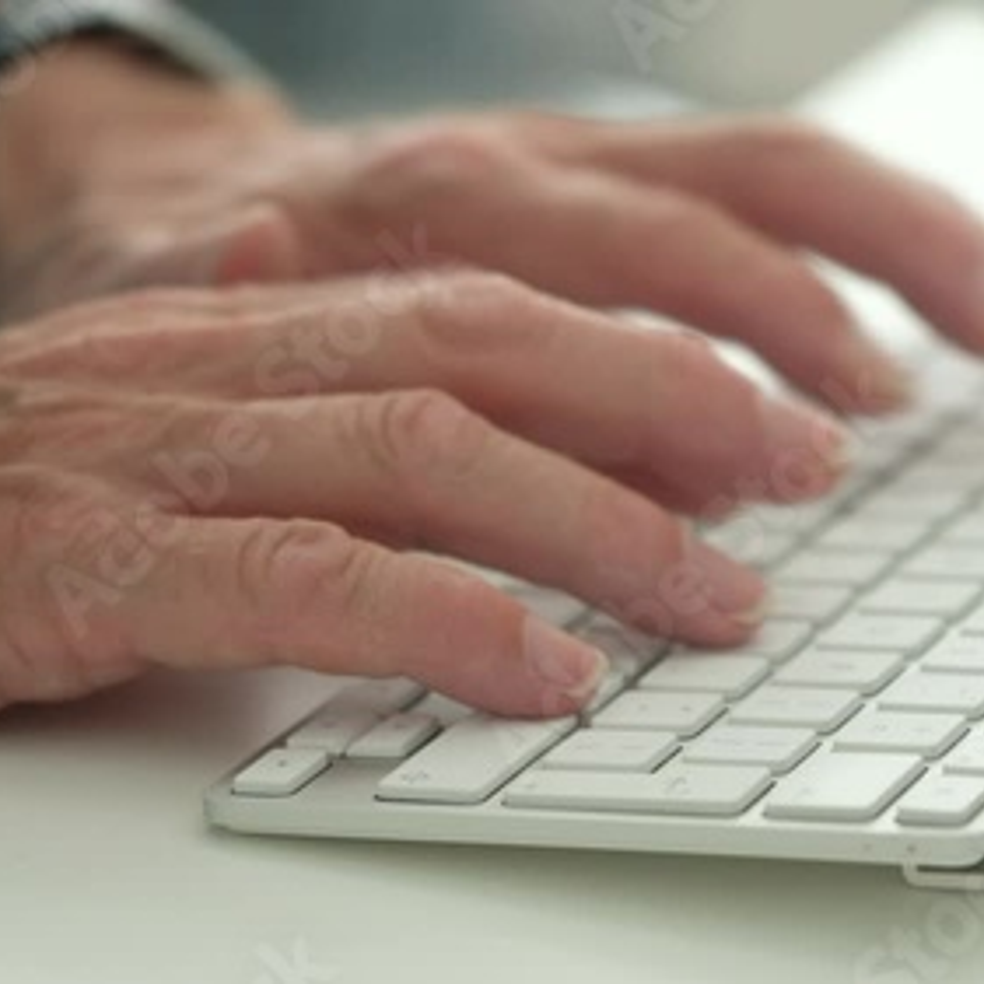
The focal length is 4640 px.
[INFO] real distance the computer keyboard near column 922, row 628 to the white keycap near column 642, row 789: 7.9 cm
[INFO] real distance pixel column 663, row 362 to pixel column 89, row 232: 24.6 cm
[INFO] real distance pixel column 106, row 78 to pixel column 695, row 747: 41.4 cm
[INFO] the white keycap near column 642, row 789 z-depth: 74.4 cm
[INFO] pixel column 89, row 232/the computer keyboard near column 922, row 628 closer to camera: The computer keyboard near column 922, row 628
